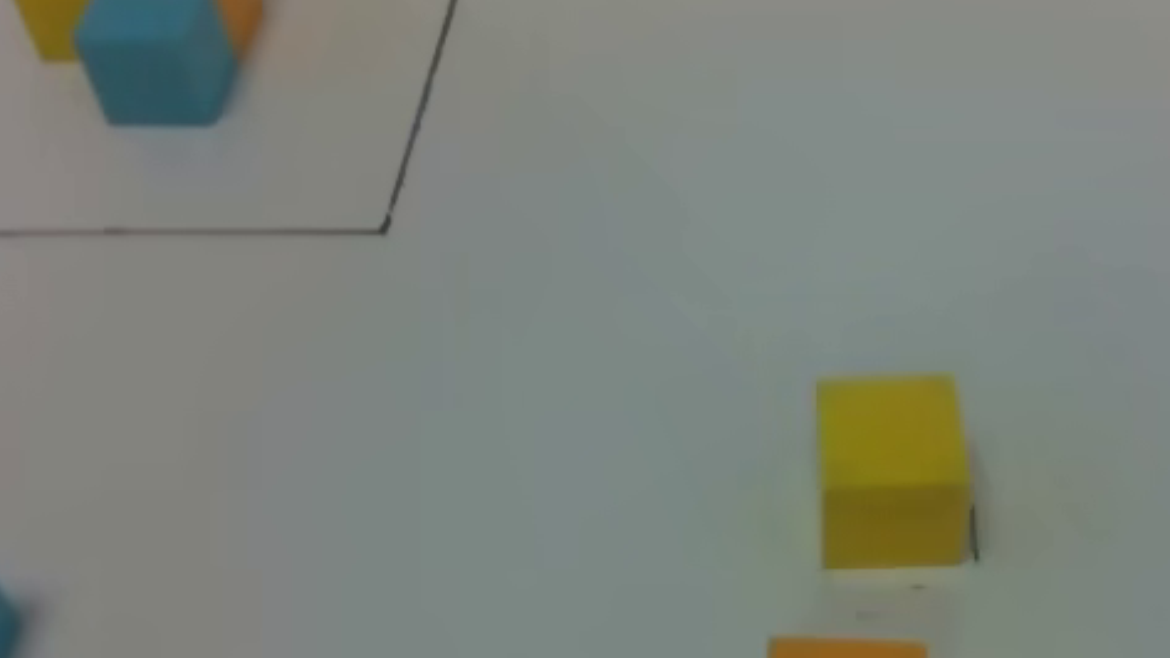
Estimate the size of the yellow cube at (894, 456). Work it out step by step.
Actual size ≈ 5.4 cm
Opposite edges: (891, 376), (898, 564)
Apparent size = √((898 − 891)² + (564 − 376)²) = 188 px
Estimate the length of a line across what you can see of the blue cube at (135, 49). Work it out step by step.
Actual size ≈ 5.6 cm
Opposite edges: (80, 49), (233, 49)
Apparent size = 233 − 80 = 153 px
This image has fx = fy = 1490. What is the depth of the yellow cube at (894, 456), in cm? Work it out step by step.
Depth = focal length × actual size / apparent size = 1490 × 5.4 / 188 = 42.8 cm
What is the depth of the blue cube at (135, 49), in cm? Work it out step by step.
Depth = focal length × actual size / apparent size = 1490 × 5.6 / 153 = 54.5 cm
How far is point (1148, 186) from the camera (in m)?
0.534
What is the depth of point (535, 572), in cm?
43.6
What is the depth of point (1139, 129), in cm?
55.3
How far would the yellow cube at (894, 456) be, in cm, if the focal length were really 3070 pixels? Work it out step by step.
Depth = focal length × actual size / apparent size = 3070 × 5.4 / 188 = 88.2 cm
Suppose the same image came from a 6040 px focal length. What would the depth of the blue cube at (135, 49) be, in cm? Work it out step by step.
Depth = focal length × actual size / apparent size = 6040 × 5.6 / 153 = 221.1 cm
